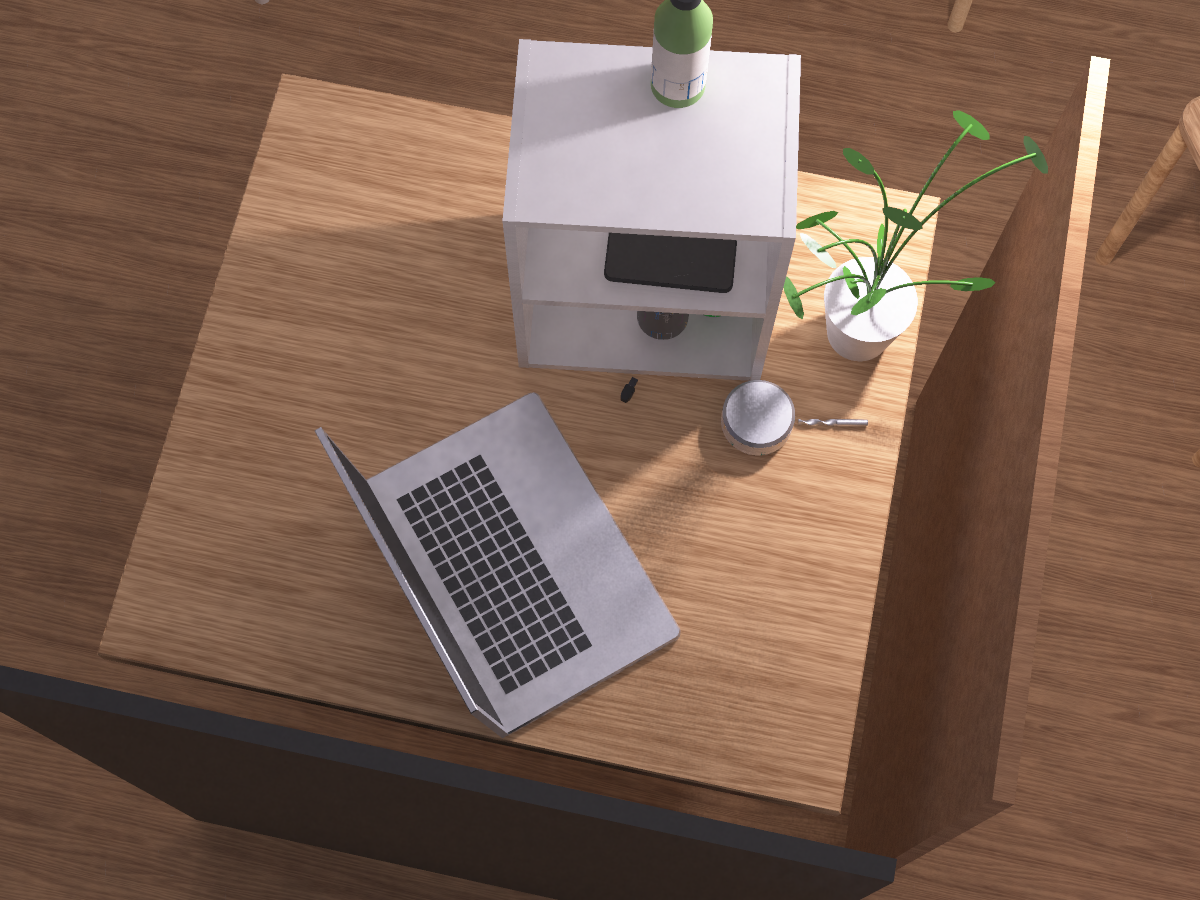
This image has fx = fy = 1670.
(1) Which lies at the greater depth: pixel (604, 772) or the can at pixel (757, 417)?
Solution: pixel (604, 772)
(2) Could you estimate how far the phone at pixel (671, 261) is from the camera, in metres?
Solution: 1.83
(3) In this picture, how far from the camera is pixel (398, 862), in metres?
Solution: 2.44
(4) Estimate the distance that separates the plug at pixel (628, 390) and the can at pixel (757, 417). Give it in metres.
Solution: 0.16
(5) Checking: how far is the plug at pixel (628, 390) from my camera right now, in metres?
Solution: 1.98
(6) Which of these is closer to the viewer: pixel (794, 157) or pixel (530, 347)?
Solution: pixel (794, 157)
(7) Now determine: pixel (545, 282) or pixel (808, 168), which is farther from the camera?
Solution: pixel (808, 168)
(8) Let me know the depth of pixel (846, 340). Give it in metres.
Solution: 1.94
